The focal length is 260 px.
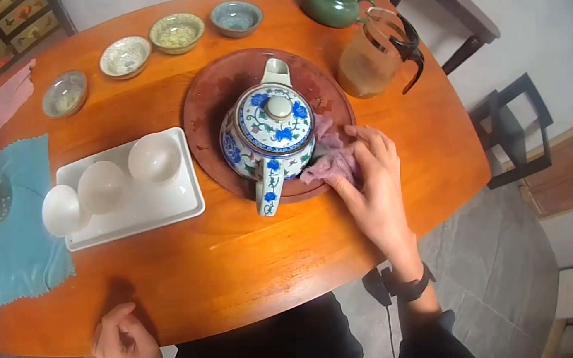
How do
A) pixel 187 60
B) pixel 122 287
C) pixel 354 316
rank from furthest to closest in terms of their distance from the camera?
pixel 354 316 > pixel 187 60 > pixel 122 287

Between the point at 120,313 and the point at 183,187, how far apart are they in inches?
6.87

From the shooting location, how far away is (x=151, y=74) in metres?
0.34

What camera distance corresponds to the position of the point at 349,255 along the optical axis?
0.34 meters

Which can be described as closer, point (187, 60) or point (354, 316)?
point (187, 60)

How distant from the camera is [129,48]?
317 millimetres

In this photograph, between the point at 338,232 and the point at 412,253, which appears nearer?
the point at 412,253

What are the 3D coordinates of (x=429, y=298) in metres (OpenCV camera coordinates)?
(0.210, 0.163, 0.289)

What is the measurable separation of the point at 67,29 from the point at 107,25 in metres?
0.66

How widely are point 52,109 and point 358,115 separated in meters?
0.50

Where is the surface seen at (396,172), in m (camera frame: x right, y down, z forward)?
(0.142, -0.007, 0.306)

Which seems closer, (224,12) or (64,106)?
(64,106)

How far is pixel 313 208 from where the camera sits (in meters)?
0.34

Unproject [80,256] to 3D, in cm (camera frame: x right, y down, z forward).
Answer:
(-27.0, 10.9, 24.8)

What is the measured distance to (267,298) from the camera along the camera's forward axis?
301 mm

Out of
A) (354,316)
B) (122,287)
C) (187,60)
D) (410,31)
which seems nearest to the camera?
(122,287)

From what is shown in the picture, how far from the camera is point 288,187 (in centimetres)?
32.3

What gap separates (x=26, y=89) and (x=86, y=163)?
10.46 inches

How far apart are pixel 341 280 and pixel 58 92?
1.719 feet

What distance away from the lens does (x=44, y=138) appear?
0.26 meters

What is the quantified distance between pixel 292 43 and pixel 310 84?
0.342 feet

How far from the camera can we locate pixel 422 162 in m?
0.41

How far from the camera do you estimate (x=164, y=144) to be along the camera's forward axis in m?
0.29
